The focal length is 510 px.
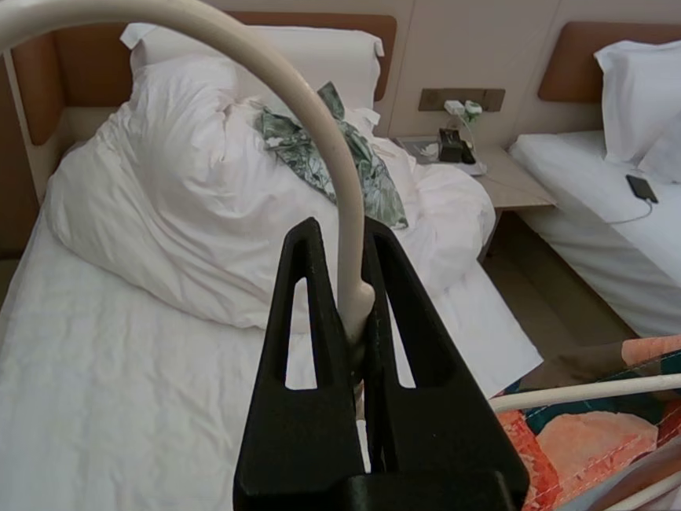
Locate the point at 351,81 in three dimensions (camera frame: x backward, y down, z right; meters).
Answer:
(-1.697, -0.578, 0.031)

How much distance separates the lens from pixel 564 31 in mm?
1958

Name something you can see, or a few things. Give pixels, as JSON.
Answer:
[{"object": "hanger", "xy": [340, 163]}]

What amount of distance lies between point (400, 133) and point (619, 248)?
2.947 feet

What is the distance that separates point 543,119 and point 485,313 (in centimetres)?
131.9

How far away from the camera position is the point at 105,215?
113.8cm

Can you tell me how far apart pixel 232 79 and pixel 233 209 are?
36.2 cm

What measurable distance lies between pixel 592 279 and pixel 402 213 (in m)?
1.005

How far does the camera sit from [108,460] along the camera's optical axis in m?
0.839

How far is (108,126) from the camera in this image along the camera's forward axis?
1.258 m

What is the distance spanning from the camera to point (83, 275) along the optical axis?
118.4 centimetres

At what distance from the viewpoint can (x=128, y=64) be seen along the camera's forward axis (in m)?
1.561

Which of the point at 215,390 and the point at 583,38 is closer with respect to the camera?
the point at 215,390

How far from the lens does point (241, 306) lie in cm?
110.3

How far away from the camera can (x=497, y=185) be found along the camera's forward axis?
1.974 m

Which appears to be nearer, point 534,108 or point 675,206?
point 675,206

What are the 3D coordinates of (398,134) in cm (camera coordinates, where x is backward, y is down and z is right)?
(-210.3, -49.2, 22.9)
